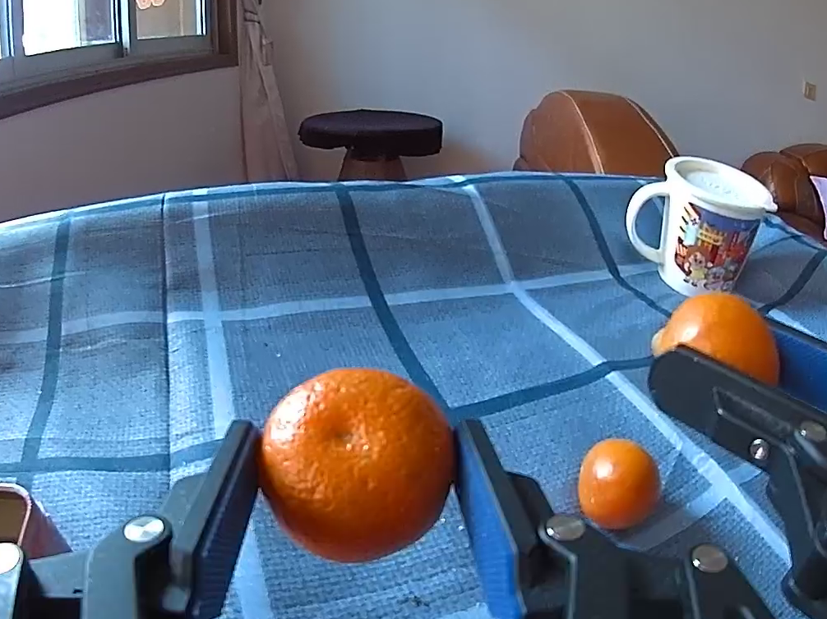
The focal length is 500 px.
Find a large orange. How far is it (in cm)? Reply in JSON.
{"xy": [358, 456], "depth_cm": 10.1}
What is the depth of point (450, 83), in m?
2.218
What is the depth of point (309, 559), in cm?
16.7
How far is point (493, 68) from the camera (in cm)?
213.3
